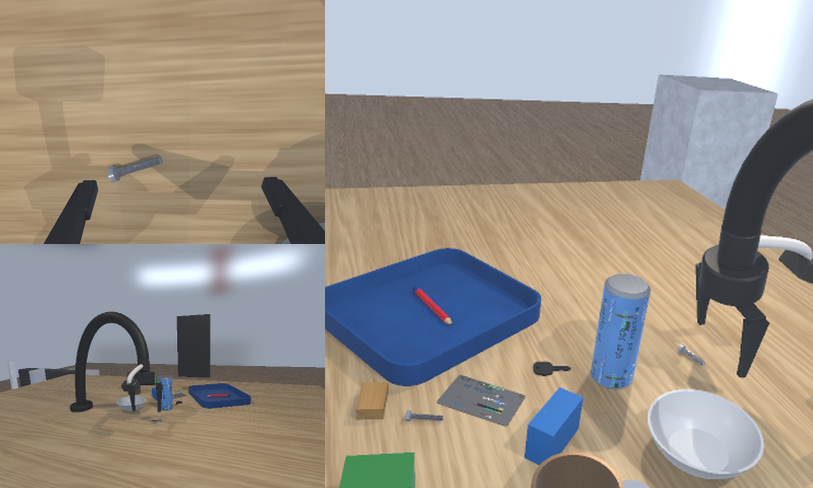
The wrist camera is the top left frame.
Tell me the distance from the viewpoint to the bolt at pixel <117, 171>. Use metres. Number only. 0.164
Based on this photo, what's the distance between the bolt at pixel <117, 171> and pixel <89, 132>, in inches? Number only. 1.4
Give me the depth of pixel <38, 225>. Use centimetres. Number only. 20.4
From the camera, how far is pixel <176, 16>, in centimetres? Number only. 12.9
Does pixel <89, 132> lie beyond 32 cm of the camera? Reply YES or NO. NO
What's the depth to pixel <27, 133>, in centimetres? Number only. 16.7
